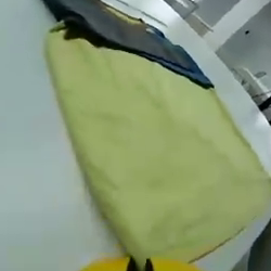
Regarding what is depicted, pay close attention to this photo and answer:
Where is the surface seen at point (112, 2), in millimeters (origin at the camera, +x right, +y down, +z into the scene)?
(-52, -303, 454)

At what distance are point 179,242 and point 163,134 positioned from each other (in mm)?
105

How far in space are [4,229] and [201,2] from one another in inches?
200.25

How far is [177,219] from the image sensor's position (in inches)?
6.29

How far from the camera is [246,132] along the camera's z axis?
17.97 inches

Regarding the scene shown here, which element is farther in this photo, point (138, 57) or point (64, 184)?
point (138, 57)

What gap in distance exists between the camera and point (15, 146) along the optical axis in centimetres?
12.0

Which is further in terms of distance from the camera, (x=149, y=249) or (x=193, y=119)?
(x=193, y=119)

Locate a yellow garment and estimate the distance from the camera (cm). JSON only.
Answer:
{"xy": [151, 136], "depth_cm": 20.6}

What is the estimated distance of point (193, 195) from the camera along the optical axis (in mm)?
191

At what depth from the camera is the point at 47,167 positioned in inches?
4.94

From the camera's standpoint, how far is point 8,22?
18.7 centimetres

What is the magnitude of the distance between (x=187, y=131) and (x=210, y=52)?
29.83 inches

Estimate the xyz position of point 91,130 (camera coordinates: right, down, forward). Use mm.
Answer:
(-32, -4, 163)

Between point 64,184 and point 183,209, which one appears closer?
point 64,184

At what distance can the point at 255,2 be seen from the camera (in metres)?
3.601

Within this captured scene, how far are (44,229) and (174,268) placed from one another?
6.7 centimetres

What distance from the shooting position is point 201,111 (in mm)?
332
